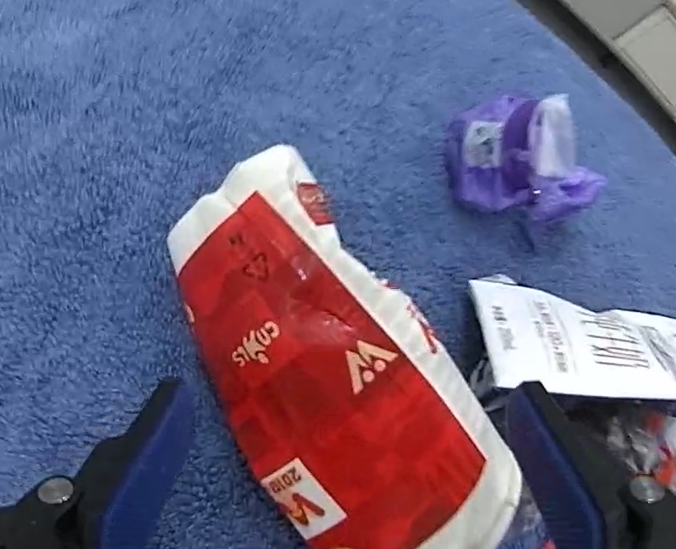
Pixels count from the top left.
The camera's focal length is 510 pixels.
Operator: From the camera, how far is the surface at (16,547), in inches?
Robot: It's roughly 2.2 inches from the lens.
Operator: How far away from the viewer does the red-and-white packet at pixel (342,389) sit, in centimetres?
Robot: It's roughly 12.3 centimetres from the lens.
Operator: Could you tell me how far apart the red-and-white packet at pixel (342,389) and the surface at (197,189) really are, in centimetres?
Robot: That's roughly 8.4 centimetres.
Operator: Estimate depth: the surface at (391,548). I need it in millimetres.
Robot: Roughly 116 millimetres from the viewpoint.
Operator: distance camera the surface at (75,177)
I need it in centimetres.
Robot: Depth: 14.4 centimetres.
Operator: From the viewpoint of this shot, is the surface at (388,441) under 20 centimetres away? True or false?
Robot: true
